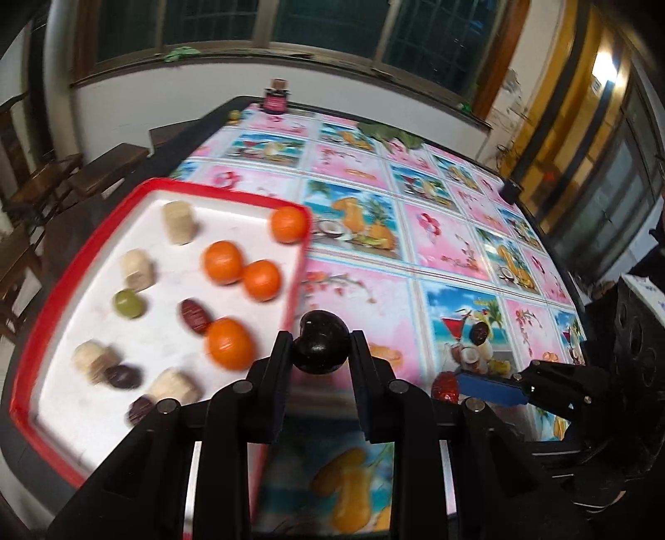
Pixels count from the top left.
Input: Order the table at (457, 233) and the dark plum-like fruit at (319, 348) by distance to the camera: which is closest?
Output: The dark plum-like fruit is closer.
Input: Estimate how far the small dark jar at (275, 100) lies from the table at (457, 233) in the physical scene.
Output: roughly 0.499 m
Input: I'm wondering how far the dark plum-like fruit at (319, 348) is from the spot at pixel (168, 197).
Output: My estimate is 0.266 m.
Input: What's the z-distance of the green grape at (129, 304) from the camera?
Output: That's 0.158 m.
Input: the depth at the small dark jar at (275, 100)?
Output: Maybe 0.506 m.
Input: camera to the red tray at (297, 274) distance pls
Output: Somewhere near 0.209 m.
Input: Need the closer of the spot at pixel (168, 197) and the spot at pixel (364, 207) to the camera.
Output: It looks like the spot at pixel (168, 197) is nearer.
Input: Is the spot at pixel (442, 209) or the spot at pixel (152, 454) the nearer one?
Output: The spot at pixel (152, 454) is nearer the lens.
